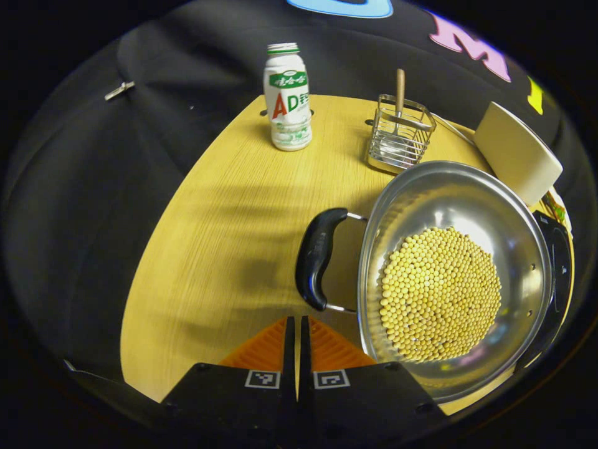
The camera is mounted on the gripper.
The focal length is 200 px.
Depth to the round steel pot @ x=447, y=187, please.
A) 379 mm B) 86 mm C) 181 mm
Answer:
C)
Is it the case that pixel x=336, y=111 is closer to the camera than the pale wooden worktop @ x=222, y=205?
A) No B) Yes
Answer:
A)
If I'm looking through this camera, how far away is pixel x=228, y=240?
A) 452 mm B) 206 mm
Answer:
B)
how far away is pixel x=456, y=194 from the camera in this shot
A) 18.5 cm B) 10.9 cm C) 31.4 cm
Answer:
A)
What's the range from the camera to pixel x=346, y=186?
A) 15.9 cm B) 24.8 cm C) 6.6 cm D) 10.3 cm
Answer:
B)
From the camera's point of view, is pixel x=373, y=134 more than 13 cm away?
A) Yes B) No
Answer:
A)
